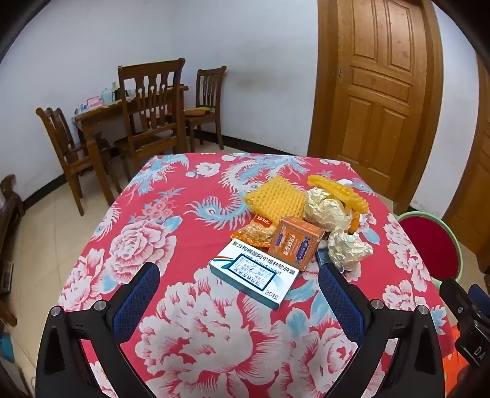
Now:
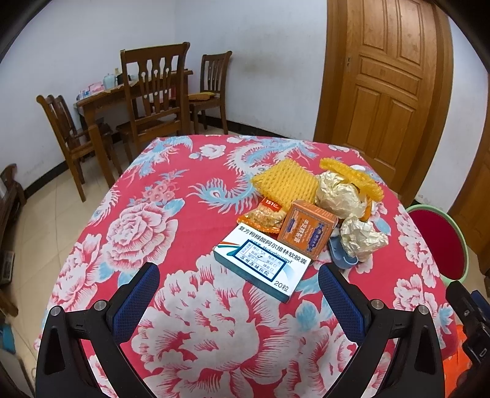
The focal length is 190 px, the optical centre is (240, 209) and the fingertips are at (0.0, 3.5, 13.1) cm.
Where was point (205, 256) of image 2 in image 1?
[202, 269]
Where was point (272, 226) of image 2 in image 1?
[263, 240]
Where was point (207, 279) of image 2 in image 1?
[204, 290]
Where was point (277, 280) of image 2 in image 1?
[268, 289]
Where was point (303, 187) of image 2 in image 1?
[292, 204]
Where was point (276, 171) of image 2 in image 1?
[267, 189]
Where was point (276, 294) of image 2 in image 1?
[267, 303]
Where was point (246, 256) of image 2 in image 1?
[239, 268]
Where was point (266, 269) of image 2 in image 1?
[258, 280]
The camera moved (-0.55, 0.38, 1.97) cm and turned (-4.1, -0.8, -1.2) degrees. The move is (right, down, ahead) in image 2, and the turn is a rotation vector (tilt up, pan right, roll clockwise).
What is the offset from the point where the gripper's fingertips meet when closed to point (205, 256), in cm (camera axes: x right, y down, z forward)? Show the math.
In image 1: (202, 269)
Lens distortion: small
Corrected for the turn = (202, 269) rotated by (4.1, 0.8, 1.2) degrees = (204, 253)
Shift in y = 253 − 256 = -3 px, too small to triangulate
Depth ≈ 20.6 cm
Right of the camera = (x − centre x) × depth / focal length = (205 − 240) × 20.6 / 190 = -3.8 cm
Down from the camera = (y − centre y) × depth / focal length = (256 − 209) × 20.6 / 190 = 5.1 cm
Offset = (right, down, depth) − fingertips = (-3.8, 5.1, 20.6) − (0.0, 3.5, 13.1) = (-3.8, 1.6, 7.5) cm
Is that point where the fingertips would close? no
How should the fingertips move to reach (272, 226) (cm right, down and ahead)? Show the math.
In image 1: (263, 240)
Lens distortion: small
Corrected for the turn = (263, 240) rotated by (4.1, 0.8, 1.2) degrees = (265, 227)
Shift in x = 265 − 272 = -7 px, too small to triangulate
Depth ≈ 23.0 cm
Right of the camera = (x − centre x) × depth / focal length = (272 − 240) × 23.0 / 190 = 3.9 cm
Down from the camera = (y − centre y) × depth / focal length = (226 − 209) × 23.0 / 190 = 2.1 cm
Offset = (right, down, depth) − fingertips = (3.9, 2.1, 23.0) − (0.0, 3.5, 13.1) = (3.9, -1.4, 9.9) cm
Is that point where the fingertips would close? no
